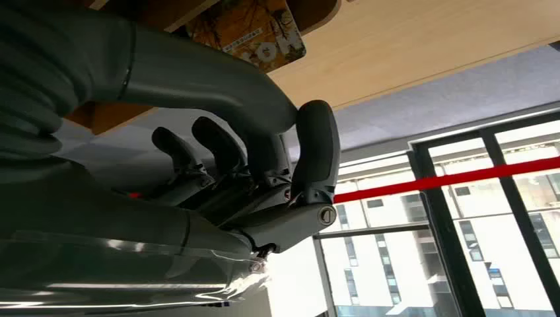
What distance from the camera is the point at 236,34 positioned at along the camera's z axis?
0.154m

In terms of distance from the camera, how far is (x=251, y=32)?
0.491 feet

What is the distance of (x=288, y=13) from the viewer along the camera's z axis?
0.140 metres
